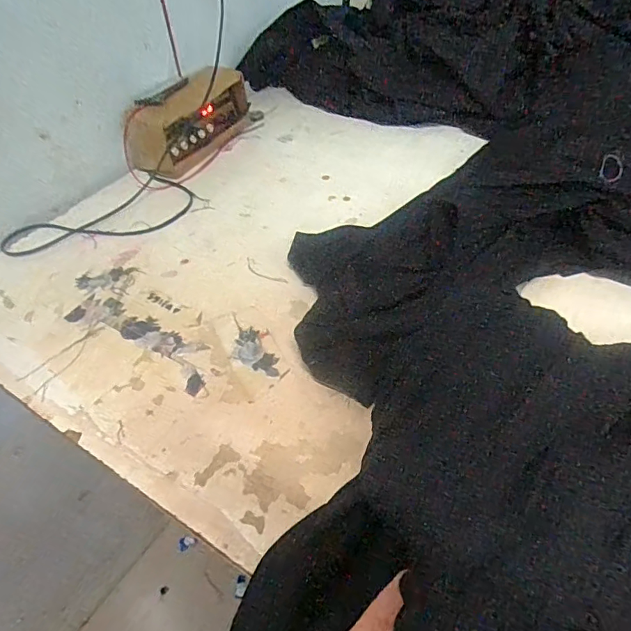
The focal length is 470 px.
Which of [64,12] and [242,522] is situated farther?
[64,12]

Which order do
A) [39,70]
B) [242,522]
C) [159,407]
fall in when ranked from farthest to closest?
[39,70], [159,407], [242,522]

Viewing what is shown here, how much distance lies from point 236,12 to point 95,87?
0.26 meters

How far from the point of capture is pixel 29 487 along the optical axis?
741 mm

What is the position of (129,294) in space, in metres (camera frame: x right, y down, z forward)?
(-0.197, -0.022, 0.498)

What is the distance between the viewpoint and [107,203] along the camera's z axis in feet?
1.96

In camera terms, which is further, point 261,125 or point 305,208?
point 261,125

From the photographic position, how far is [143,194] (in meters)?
0.61

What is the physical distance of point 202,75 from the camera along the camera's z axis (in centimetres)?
66.1

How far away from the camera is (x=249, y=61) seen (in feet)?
2.53

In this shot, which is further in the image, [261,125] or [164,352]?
[261,125]

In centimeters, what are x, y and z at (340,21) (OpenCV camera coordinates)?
(4.0, -47.1, 75.5)

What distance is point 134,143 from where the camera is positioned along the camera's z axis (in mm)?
619

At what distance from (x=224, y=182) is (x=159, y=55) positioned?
20.3 centimetres

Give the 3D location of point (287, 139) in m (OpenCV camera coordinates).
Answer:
(-0.042, -0.259, 0.695)

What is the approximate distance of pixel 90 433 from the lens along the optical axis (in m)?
0.39

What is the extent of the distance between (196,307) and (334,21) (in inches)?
22.29

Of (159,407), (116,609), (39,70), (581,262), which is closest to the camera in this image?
(159,407)

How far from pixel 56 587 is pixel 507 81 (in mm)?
1125

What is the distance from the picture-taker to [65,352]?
0.45 m

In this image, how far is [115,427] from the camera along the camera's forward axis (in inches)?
15.37

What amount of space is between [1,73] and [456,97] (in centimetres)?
56.5

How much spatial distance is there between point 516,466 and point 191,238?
0.42 metres
